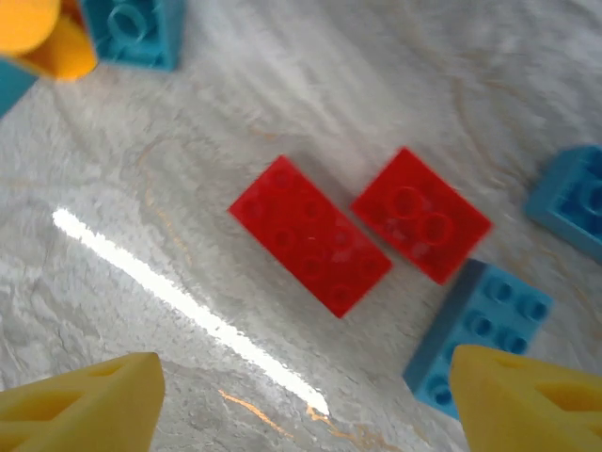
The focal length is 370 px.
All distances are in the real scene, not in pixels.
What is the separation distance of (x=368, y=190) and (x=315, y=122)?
4.2cm

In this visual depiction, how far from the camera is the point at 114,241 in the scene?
164 millimetres

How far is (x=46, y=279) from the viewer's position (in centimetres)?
16.4

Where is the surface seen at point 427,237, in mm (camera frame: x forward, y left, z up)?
(144, -49, -4)

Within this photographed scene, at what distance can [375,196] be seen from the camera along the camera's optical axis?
0.143 m

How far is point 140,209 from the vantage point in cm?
16.3

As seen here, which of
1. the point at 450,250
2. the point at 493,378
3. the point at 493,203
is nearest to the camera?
the point at 493,378

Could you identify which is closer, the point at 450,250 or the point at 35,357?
the point at 450,250

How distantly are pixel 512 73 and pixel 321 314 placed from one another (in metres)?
0.137

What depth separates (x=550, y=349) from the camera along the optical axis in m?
0.170

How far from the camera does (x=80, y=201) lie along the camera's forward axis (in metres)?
0.162

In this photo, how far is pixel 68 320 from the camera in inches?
6.53

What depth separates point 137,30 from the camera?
144 millimetres

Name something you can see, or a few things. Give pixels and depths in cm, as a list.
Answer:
- red rectangular plastic brick (310,247): 14.6 cm
- blue brick (480,333): 14.8 cm
- grey marbled bench (451,85): 16.1 cm

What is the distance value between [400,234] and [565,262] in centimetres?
8.7

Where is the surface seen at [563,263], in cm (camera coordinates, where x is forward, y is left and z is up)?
(16.7, -12.0, -1.7)

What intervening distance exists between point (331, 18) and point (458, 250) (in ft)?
0.367

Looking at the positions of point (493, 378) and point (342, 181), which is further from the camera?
point (342, 181)
